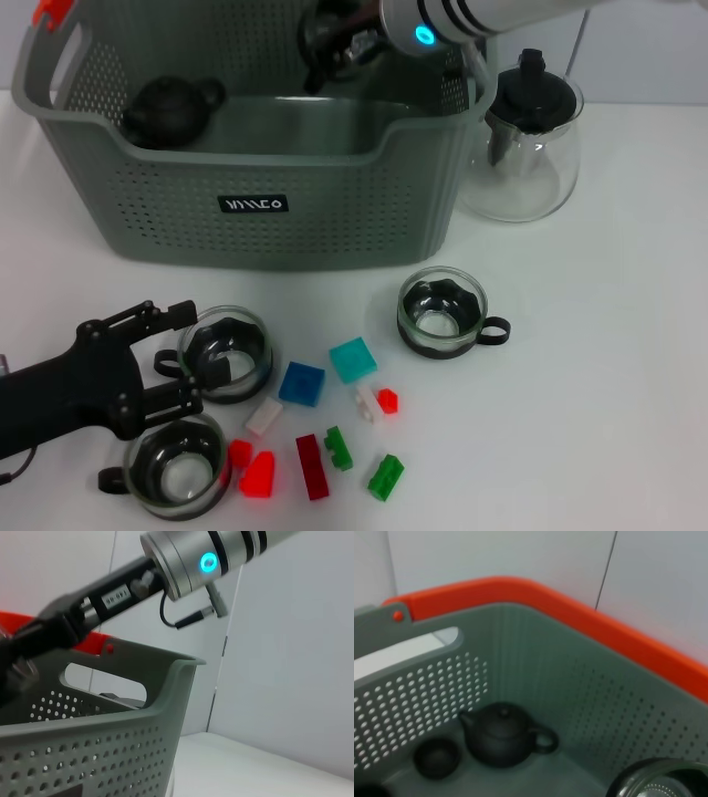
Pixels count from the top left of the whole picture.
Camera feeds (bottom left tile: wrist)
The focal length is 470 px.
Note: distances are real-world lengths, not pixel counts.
Q1. Please compute the straight-line distance between the spot at pixel (x=120, y=744) and the spot at pixel (x=258, y=609).
A1. Around 26.9 inches, point to point.

Q2. What's the z-distance of the spot at pixel (x=262, y=773) from the camera?
A2. Looks like 30.4 inches.

Q3. How far away does the spot at pixel (x=69, y=578) sit from the point where this was shot?
A3. 22.9 inches, roughly.

Q4. How much distance separates the camera from the spot at pixel (x=258, y=609)?
A4. The depth is 37.2 inches.

Q5. If I'm looking through this camera, how far away is the spot at pixel (x=120, y=744)?
A5. About 12.3 inches from the camera.

